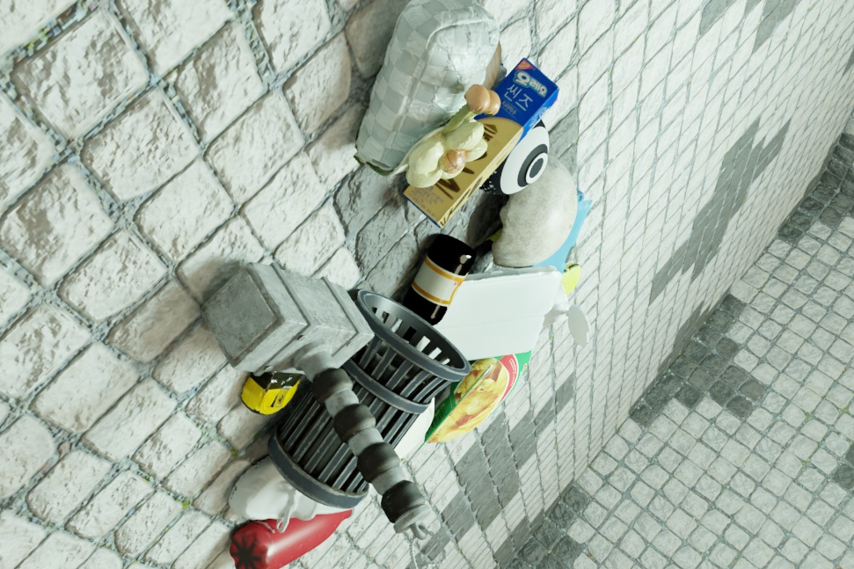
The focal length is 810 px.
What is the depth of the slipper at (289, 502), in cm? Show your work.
Edge pixels: (261, 460), (339, 512)
Physical size parallel to the image plane: about 12.9 cm
Size in pixels = sqrt((339 - 261)^2 + (512 - 460)^2) = 94 px
Depth = focal length * physical size / size in pixels = 810 * 12.9 / 94 = 111.2 cm
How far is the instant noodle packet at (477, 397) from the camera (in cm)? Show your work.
Edge pixels: (518, 354), (431, 443)
Physical size parallel to the image plane: about 21.2 cm
Size in pixels = sqrt((518 - 431)^2 + (443 - 354)^2) = 124 px
Depth = focal length * physical size / size in pixels = 810 * 21.2 / 124 = 138.5 cm
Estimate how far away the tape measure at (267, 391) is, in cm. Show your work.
Edge pixels: (240, 393), (295, 393)
Physical size parallel to the image plane: about 6.2 cm
Size in pixels = 295 - 240 = 55 px
Depth = focal length * physical size / size in pixels = 810 * 6.2 / 55 = 91.3 cm
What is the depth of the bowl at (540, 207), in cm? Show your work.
Edge pixels: (493, 259), (576, 186)
Physical size parallel to the image plane: about 15.8 cm
Size in pixels = sqrt((576 - 493)^2 + (259 - 186)^2) = 111 px
Depth = focal length * physical size / size in pixels = 810 * 15.8 / 111 = 115.3 cm
